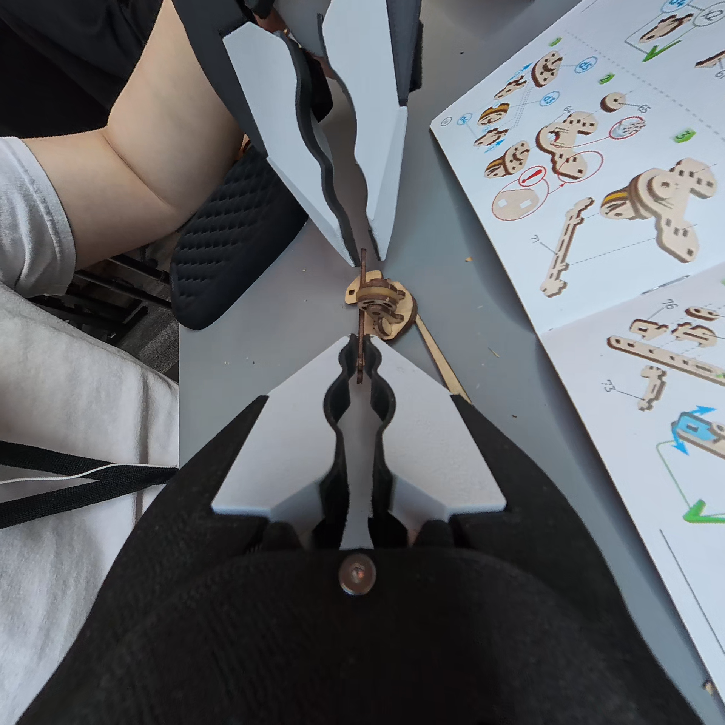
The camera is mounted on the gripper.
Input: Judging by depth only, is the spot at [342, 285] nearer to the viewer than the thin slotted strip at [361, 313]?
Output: no
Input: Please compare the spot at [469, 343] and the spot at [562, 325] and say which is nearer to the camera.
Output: the spot at [562, 325]
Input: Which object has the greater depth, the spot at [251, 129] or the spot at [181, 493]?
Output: the spot at [251, 129]
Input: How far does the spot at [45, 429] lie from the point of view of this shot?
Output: approximately 223 millimetres
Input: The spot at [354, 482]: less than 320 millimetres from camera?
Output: yes
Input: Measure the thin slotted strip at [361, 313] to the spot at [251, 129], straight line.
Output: approximately 96 millimetres
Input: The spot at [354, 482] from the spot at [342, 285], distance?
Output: approximately 118 millimetres
